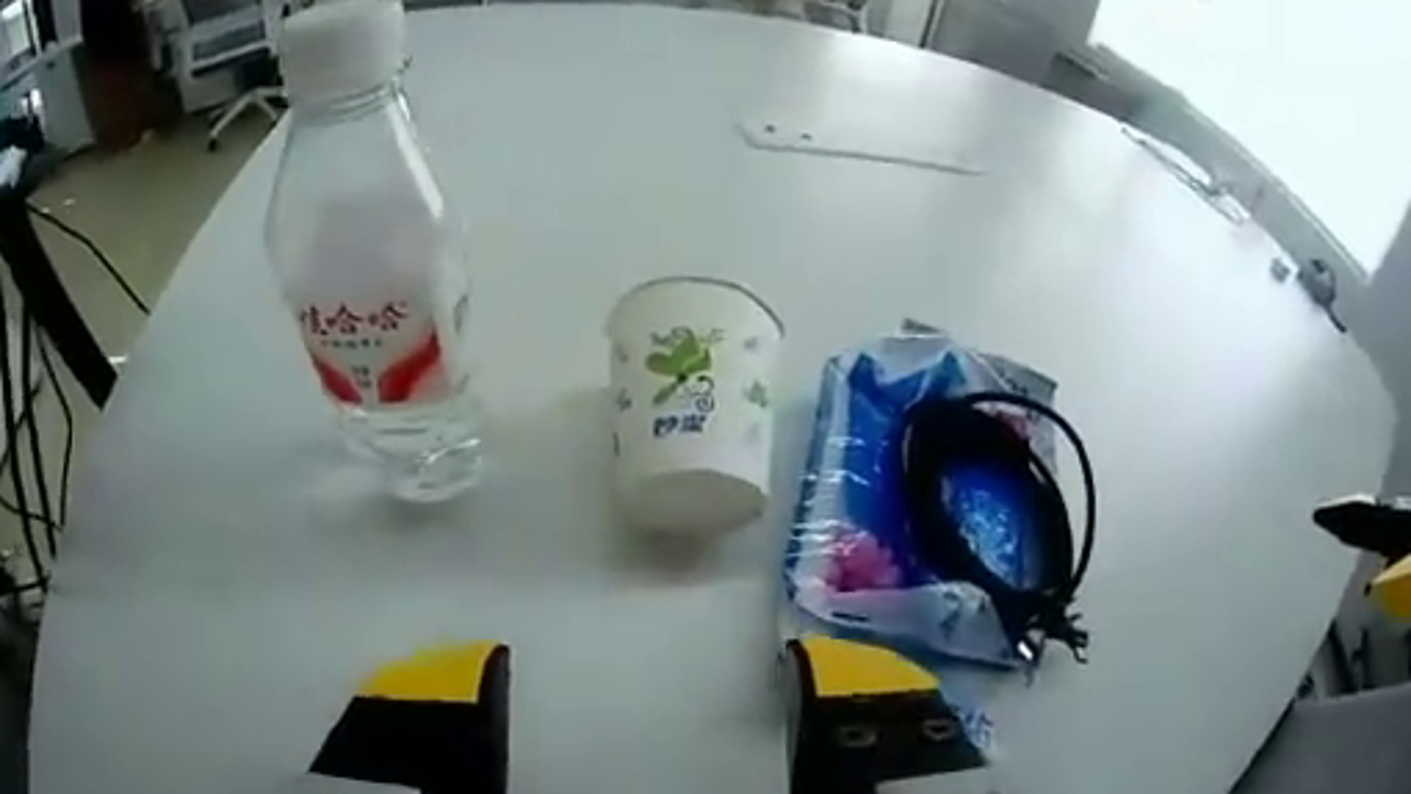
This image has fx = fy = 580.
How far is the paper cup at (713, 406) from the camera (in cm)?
20.2
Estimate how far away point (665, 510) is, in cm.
20.4
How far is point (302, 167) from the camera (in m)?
0.12
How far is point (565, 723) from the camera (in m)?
0.17
